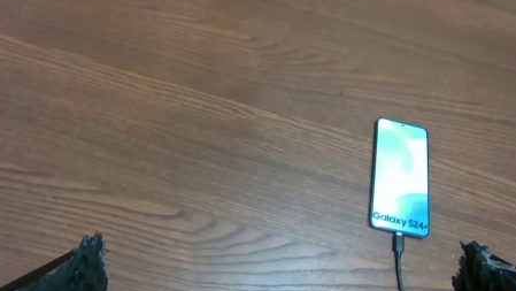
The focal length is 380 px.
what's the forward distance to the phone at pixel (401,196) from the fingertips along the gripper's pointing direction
32 cm ahead.
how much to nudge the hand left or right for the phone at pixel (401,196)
My estimate is 15 cm right.
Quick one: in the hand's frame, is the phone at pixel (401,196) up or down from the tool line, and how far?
Go 21 cm down.
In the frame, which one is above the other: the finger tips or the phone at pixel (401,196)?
In the frame, the phone at pixel (401,196) is above the finger tips.
